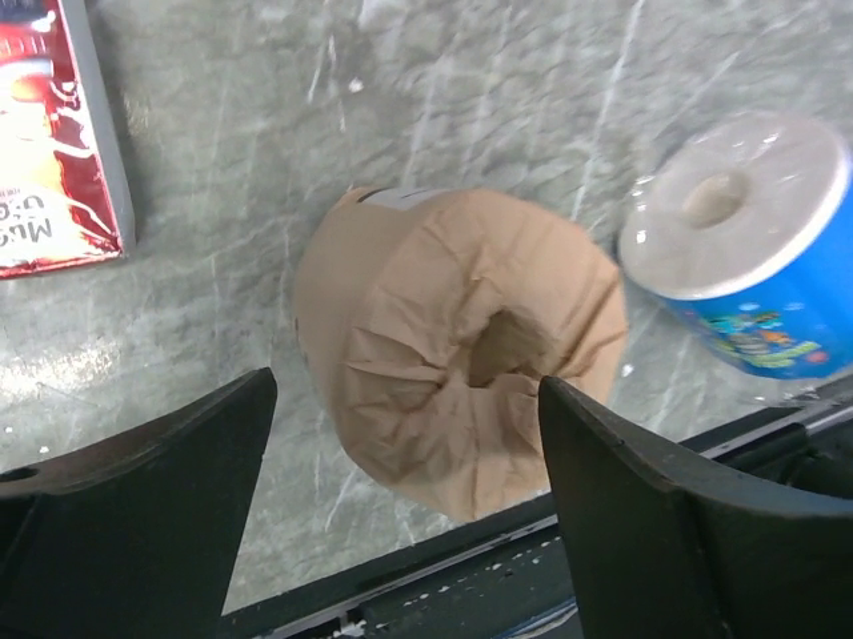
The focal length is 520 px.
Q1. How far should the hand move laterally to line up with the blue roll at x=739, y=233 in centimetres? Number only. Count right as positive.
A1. 15.3

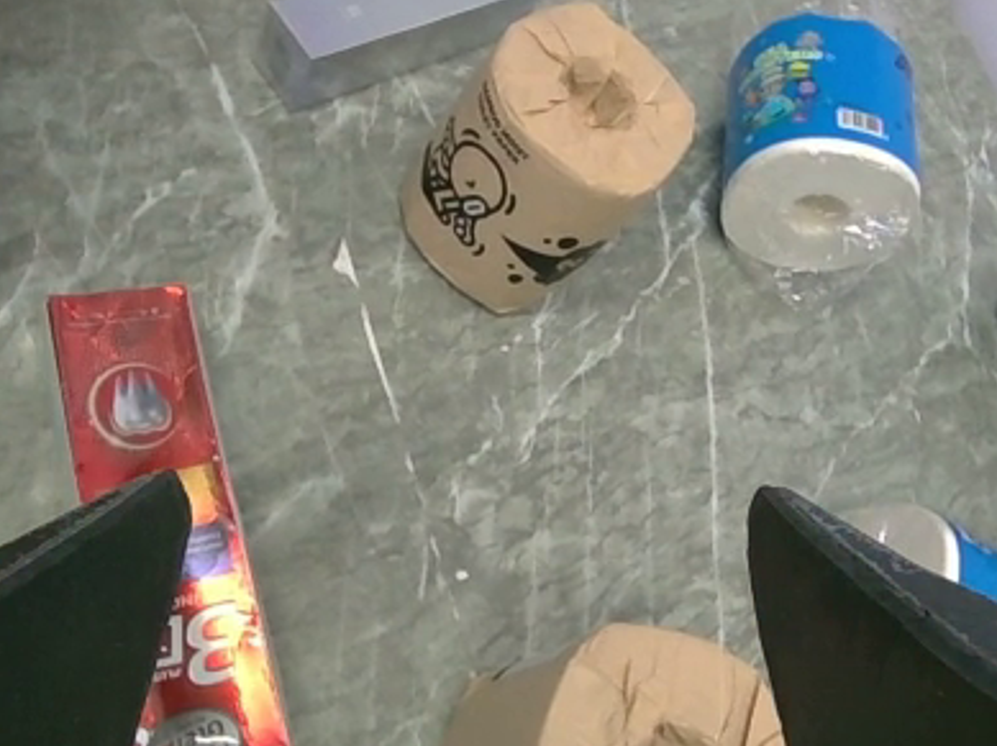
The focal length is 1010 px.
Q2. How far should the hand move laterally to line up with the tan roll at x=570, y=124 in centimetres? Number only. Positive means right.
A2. 3.2

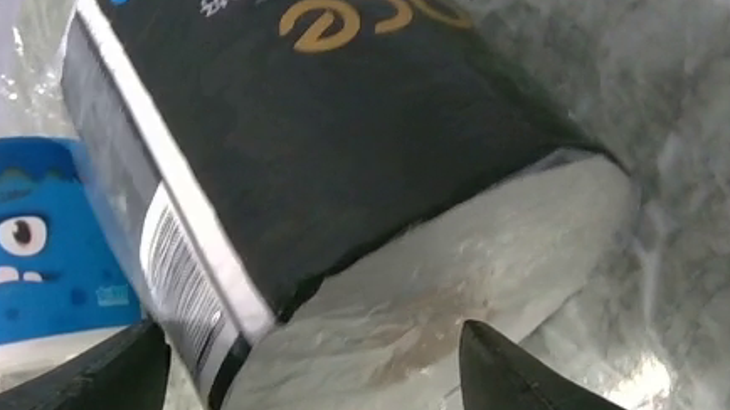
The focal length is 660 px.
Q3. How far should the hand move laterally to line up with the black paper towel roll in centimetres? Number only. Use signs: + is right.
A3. 0.6

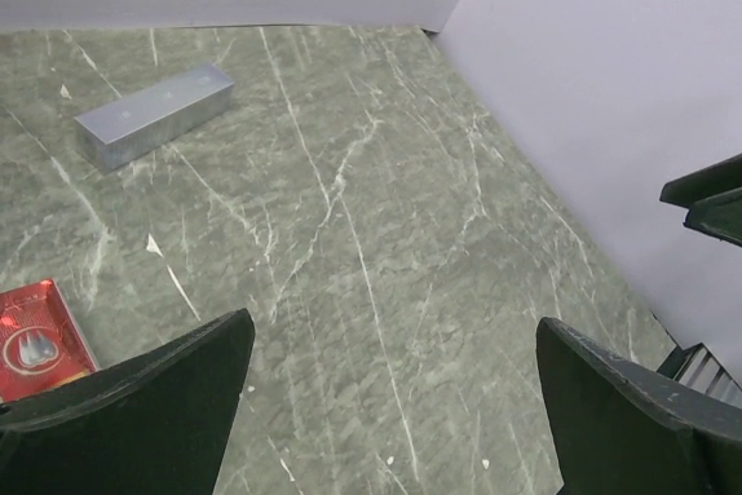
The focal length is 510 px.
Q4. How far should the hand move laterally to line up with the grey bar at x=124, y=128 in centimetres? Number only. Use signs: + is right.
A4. -26.5

